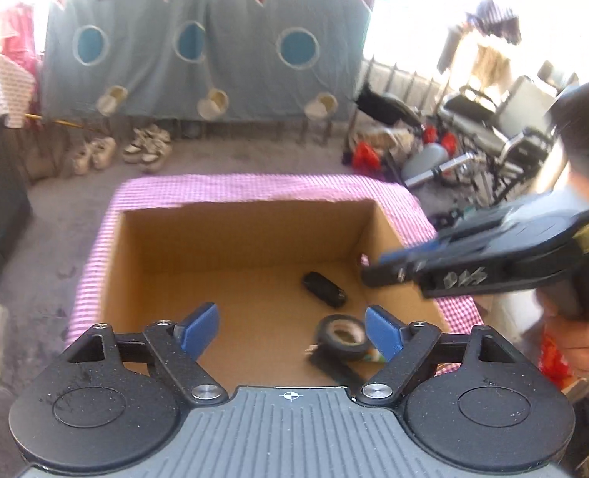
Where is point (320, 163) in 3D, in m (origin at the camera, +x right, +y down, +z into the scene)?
(0.136, -0.398, 1.475)

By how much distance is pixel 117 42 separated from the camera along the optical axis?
915 millimetres

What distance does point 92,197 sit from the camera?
3.356ft

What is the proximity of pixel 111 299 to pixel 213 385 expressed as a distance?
193 mm

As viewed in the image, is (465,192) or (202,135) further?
(202,135)

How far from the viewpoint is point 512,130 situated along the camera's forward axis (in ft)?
3.596

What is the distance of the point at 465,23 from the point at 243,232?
5.683 feet

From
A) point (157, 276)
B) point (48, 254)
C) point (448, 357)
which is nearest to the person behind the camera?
point (448, 357)

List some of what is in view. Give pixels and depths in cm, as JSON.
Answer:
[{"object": "open brown cardboard box", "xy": [249, 233], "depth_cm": 32.6}, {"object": "black oval case", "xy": [324, 289], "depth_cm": 34.4}]

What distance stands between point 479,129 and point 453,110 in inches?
6.89

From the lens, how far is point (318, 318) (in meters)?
0.328

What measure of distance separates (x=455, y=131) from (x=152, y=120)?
1.517 meters

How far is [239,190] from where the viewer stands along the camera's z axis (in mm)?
481

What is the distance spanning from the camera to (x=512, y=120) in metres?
1.094

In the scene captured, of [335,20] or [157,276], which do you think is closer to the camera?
[157,276]

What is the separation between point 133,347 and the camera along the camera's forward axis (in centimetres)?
8.2

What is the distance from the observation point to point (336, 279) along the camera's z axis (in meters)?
0.373

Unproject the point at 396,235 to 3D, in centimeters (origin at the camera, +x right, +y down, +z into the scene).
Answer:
(11.1, -0.4, 30.0)
